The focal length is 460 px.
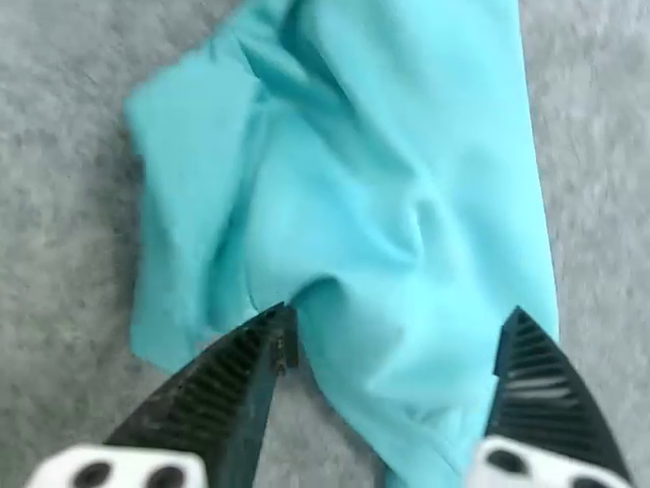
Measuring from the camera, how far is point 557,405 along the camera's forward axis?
87 millimetres

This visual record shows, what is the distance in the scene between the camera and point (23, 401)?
17.4cm

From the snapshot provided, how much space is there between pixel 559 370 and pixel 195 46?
14.6 cm

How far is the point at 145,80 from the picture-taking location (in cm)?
15.8

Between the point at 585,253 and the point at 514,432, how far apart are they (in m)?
0.185

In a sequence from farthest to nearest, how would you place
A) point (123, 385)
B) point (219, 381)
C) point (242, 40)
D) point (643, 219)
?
point (643, 219)
point (123, 385)
point (242, 40)
point (219, 381)

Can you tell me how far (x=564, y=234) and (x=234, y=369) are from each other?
0.625 feet

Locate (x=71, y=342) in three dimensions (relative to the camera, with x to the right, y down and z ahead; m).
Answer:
(-0.093, 0.039, 0.173)

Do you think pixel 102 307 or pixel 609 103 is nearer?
pixel 102 307

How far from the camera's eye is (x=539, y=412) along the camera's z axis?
0.085 metres

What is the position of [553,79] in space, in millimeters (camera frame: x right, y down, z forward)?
(104, -70, 206)

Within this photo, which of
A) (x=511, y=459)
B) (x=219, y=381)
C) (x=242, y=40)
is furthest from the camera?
(x=242, y=40)

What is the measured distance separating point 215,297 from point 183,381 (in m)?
0.057

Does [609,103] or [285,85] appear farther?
[609,103]

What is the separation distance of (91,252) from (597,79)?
0.228m

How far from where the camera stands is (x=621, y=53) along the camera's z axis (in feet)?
0.686

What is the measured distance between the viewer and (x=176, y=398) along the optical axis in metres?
0.091

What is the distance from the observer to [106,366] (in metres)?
0.179

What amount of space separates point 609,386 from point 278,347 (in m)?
0.225

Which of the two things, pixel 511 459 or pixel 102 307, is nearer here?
pixel 511 459

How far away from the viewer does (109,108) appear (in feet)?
0.517

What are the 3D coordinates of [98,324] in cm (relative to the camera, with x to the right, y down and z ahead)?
(-8.3, 3.3, 17.4)

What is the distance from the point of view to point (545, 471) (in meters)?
0.069
